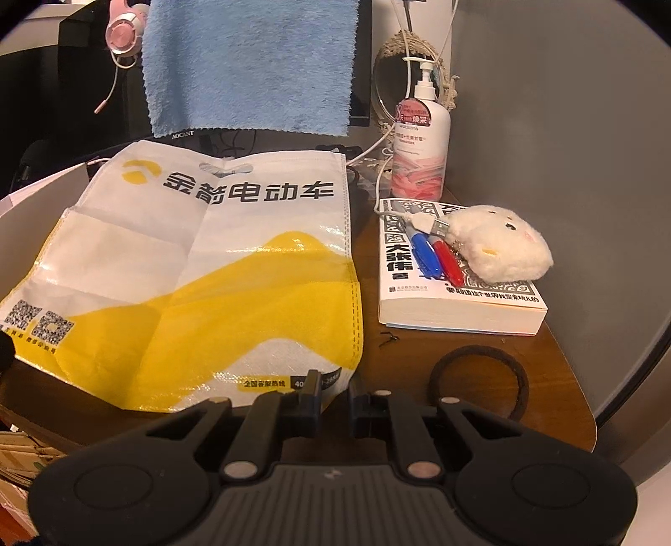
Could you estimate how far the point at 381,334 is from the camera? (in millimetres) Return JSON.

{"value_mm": 206}

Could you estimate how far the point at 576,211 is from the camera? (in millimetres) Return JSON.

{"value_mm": 176}

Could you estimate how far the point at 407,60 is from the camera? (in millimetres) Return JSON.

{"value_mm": 281}

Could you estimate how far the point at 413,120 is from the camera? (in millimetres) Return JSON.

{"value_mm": 311}

